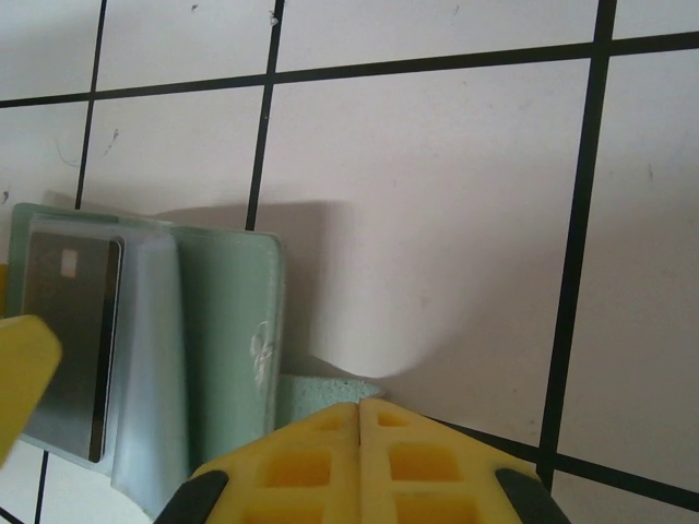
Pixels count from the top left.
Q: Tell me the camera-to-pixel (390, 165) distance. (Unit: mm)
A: 126 mm
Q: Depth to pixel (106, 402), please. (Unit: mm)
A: 135 mm
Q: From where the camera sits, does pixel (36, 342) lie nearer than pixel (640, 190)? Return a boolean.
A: false
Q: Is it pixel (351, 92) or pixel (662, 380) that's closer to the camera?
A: pixel (662, 380)
